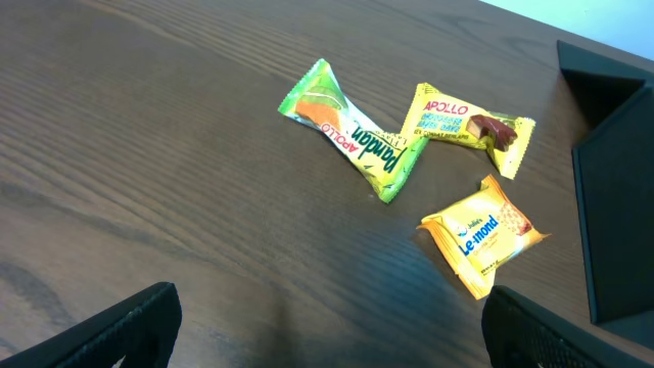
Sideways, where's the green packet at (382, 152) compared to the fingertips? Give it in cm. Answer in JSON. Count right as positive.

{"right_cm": 3.8}

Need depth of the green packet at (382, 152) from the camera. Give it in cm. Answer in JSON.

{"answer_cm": 24.0}

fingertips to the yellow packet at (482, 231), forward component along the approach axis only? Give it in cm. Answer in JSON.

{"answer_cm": 11.2}

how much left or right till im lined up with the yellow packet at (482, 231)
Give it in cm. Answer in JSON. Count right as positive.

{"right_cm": 10.1}

